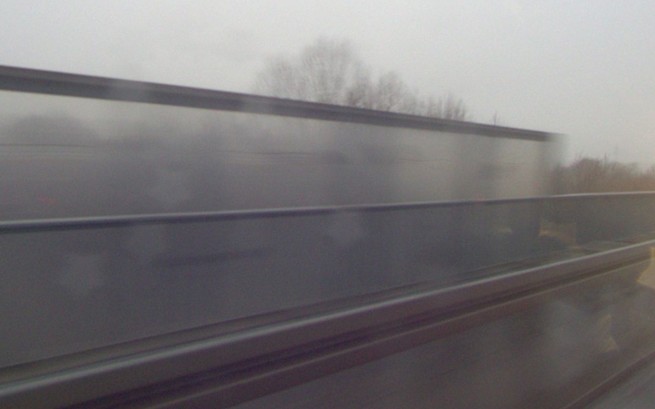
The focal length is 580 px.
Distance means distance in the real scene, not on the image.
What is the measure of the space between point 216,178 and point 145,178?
581 mm

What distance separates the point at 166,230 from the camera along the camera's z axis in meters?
3.72

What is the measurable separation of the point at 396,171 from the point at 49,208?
321 centimetres

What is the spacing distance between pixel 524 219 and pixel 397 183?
2.46 metres

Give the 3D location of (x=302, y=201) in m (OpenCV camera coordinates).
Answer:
(-0.20, -0.02, 4.53)

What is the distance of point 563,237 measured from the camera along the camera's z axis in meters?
8.18

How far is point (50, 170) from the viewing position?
326 cm

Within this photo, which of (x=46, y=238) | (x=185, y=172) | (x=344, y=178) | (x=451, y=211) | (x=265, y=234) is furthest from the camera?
(x=451, y=211)

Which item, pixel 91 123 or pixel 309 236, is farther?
pixel 309 236

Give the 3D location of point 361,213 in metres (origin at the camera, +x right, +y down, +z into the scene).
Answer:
(0.28, 0.07, 4.99)

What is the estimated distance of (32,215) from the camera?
3156 millimetres

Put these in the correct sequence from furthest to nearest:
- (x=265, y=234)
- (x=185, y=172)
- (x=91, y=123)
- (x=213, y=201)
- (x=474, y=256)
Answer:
(x=474, y=256), (x=265, y=234), (x=213, y=201), (x=185, y=172), (x=91, y=123)

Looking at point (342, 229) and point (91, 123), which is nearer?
point (91, 123)

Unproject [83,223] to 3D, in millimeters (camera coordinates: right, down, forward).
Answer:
(-1384, 105, 3184)

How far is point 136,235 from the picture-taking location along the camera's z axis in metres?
3.62

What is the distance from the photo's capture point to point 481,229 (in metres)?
6.68

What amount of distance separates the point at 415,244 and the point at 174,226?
276 centimetres

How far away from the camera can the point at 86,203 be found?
343cm

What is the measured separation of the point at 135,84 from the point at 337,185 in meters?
1.98

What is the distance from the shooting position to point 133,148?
3629 millimetres

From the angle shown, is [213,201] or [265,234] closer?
[213,201]

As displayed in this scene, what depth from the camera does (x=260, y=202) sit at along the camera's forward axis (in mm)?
4336

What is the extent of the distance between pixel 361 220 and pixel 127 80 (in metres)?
2.38
